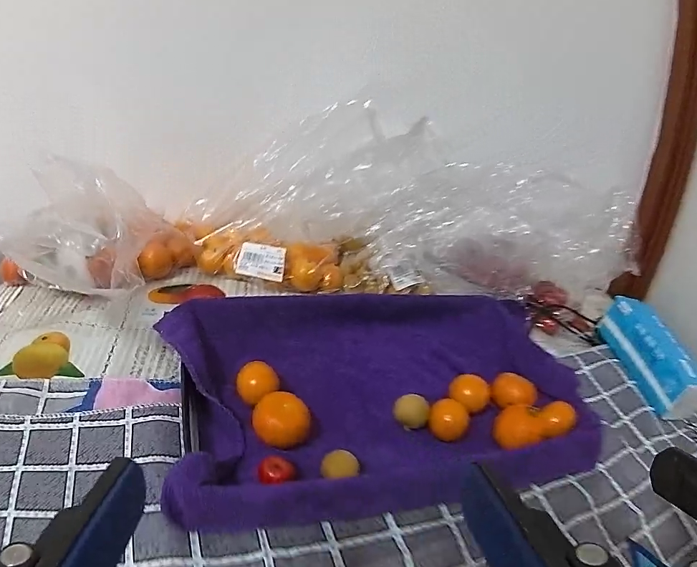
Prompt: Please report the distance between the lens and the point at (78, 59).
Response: About 41.0 centimeters.

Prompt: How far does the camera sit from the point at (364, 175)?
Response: About 51.0 centimeters.

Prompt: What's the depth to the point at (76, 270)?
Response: About 37.7 centimeters.

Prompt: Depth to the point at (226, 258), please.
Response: About 48.9 centimeters.

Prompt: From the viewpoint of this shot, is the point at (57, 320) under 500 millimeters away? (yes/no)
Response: Yes.

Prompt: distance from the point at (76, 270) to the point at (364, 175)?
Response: About 33.3 centimeters.

